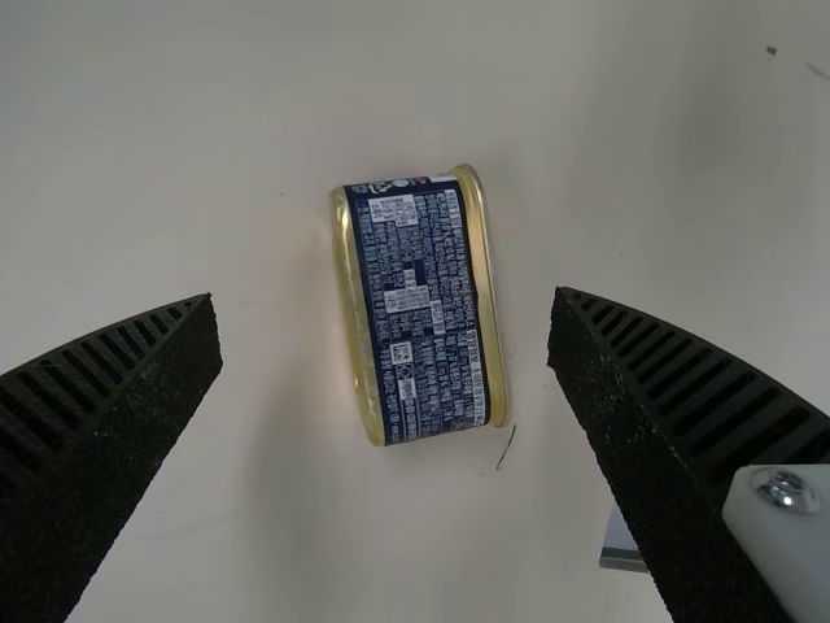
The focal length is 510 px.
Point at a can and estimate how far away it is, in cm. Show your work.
Position in the image: (413, 262)
Opposite edges: (401, 178), (441, 432)
Size in pixels = sqrt((441 - 401)**2 + (432 - 178)**2) = 257 px
True size ~ 9.5 cm
Distance from the camera = focal length * true size / size in pixels = 510 * 9.5 / 257 = 18.9 cm
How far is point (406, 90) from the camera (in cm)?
22.4
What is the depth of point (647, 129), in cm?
25.9
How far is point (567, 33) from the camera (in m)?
0.243
